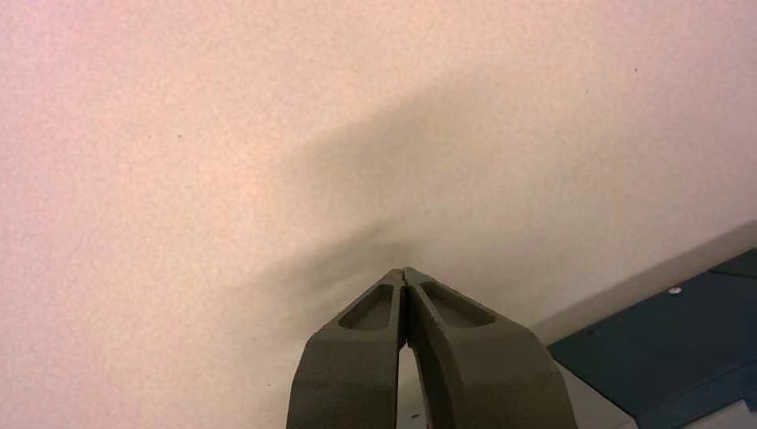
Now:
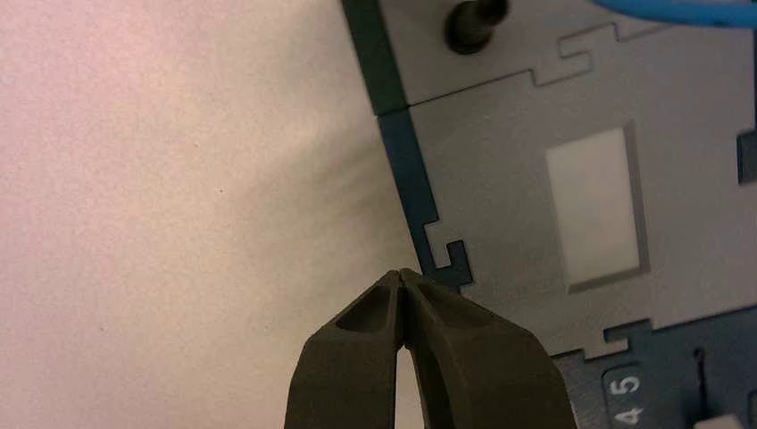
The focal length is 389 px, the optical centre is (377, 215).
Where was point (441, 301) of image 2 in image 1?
on the gripper
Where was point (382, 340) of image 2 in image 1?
on the gripper
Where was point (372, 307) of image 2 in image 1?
on the gripper
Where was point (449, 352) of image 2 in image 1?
on the gripper
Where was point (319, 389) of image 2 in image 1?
on the gripper
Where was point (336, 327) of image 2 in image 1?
on the gripper
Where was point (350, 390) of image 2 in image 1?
on the gripper
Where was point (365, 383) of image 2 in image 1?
on the gripper
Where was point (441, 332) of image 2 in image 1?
on the gripper
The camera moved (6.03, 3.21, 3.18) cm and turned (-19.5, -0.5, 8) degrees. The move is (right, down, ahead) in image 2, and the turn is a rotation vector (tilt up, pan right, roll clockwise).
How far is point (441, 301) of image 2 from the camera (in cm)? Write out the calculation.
In image 1: it moves with the camera, so can't triangulate
Depth ~ 10.6 cm
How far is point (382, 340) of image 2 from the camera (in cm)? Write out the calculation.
In image 1: it moves with the camera, so can't triangulate
Depth ~ 8.3 cm
